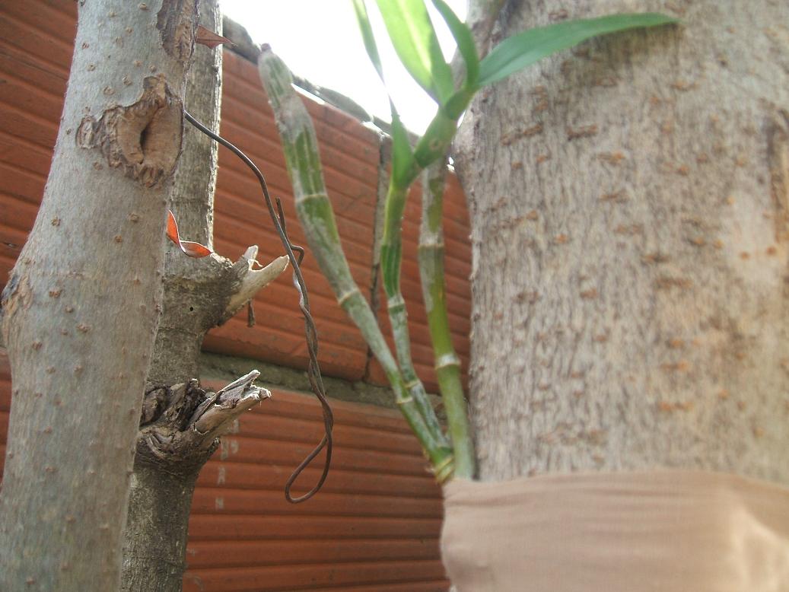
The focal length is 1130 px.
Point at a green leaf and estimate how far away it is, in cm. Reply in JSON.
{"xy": [555, 41], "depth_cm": 43.8}
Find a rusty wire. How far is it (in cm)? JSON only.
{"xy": [307, 318], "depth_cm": 62.1}
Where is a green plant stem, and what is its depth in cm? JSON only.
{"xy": [334, 252], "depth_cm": 47.9}
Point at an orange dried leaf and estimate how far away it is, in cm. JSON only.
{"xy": [185, 245], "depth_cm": 64.6}
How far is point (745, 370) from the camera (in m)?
0.42
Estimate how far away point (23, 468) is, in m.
0.45
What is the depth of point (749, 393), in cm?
41.7
